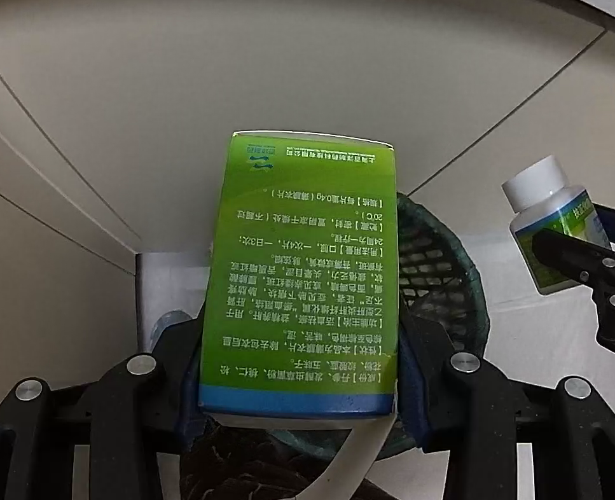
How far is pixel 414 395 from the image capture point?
0.079 meters

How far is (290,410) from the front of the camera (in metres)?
0.085

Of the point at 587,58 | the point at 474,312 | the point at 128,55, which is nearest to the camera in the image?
the point at 128,55

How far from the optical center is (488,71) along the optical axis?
230 millimetres

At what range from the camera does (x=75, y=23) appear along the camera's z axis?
14.6cm

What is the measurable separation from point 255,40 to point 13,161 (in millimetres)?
240

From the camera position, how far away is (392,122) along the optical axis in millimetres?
299

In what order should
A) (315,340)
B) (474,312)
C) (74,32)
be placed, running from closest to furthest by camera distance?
(315,340) < (74,32) < (474,312)

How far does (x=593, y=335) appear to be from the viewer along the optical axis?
3.433ft

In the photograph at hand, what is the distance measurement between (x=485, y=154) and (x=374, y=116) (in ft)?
0.551

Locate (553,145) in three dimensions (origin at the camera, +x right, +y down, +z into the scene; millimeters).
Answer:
(277, -108, 365)

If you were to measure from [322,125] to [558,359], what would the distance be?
1.140 m

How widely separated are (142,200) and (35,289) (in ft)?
0.557

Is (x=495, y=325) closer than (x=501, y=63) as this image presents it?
No

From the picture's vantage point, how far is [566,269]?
0.143 metres

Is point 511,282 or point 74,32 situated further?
point 511,282

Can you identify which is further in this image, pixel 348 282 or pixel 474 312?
pixel 474 312

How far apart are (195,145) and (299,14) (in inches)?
6.54

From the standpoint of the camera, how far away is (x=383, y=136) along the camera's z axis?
1.065 ft

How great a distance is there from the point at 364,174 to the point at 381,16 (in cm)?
12.5

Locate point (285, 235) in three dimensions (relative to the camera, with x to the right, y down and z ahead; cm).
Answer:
(-0.5, -0.4, 9.6)

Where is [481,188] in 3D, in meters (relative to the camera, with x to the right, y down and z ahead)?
(0.242, -0.080, 0.502)

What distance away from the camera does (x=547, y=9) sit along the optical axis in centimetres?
16.1
